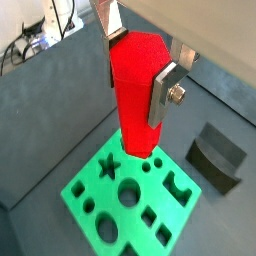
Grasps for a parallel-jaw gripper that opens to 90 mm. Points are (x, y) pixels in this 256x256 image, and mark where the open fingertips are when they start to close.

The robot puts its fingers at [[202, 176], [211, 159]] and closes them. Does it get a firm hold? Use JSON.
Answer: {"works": true}

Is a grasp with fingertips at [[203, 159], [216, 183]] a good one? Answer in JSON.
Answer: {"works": false, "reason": "finger_hits_object"}

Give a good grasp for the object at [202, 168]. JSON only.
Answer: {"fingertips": [[195, 170], [213, 160]]}

